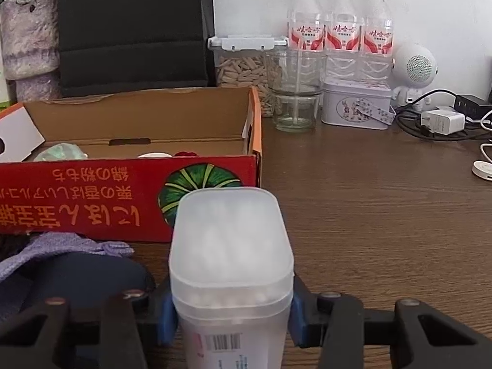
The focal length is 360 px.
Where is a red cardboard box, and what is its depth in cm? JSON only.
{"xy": [86, 187], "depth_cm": 24.2}
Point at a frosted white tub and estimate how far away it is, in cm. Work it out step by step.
Position in the image: (230, 260)
Opposite edges: (170, 282), (293, 282)
Size in the image = 293 - 170 = 123 px
Physical size ~ 3.6 cm
Distance from the camera = focal length * physical size / size in the image = 360 * 3.6 / 123 = 10.5 cm
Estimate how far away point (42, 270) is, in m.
0.171
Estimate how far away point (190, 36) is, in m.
0.498
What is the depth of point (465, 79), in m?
0.585
